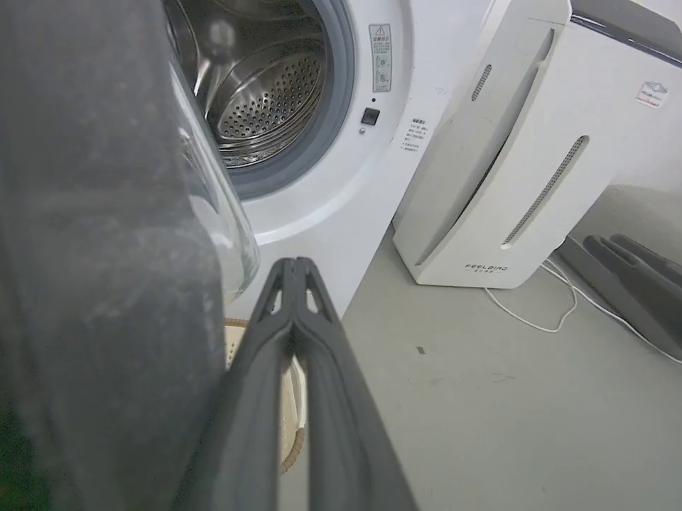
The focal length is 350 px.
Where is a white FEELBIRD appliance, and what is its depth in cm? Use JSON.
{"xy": [526, 157], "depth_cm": 72.1}
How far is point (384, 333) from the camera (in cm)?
82.2
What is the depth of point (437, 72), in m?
0.43
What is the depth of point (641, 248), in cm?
103.4
